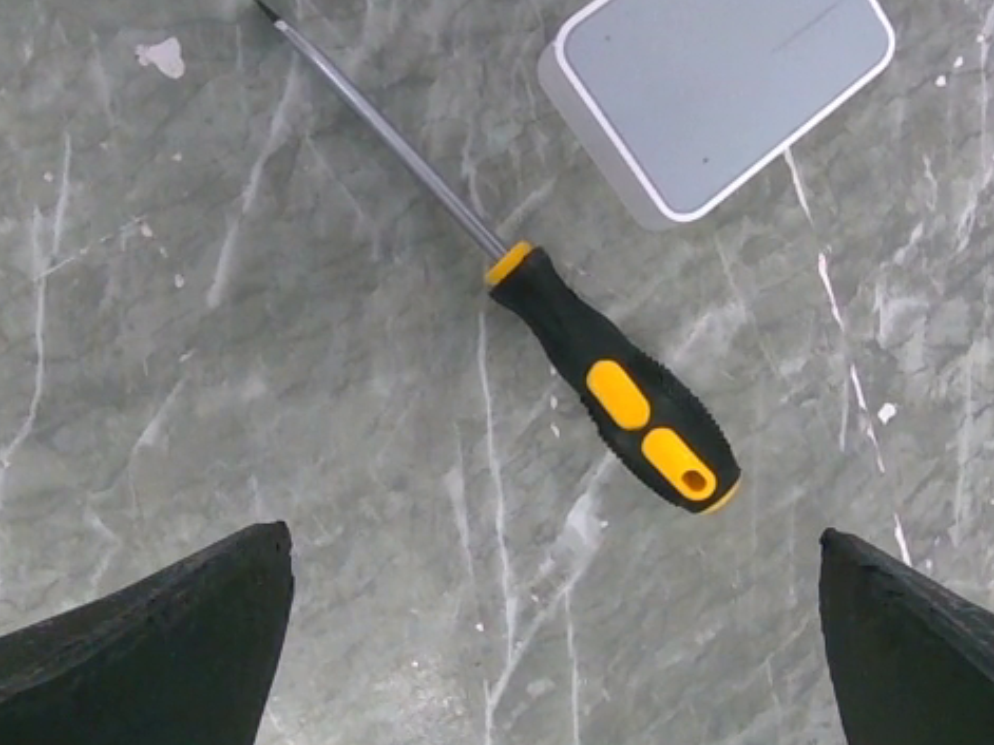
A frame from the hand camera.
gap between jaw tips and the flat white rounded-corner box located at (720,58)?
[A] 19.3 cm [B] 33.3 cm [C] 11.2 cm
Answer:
A
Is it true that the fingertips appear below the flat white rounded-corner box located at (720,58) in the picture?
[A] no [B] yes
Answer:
B
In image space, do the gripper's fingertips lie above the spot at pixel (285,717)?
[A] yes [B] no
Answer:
A
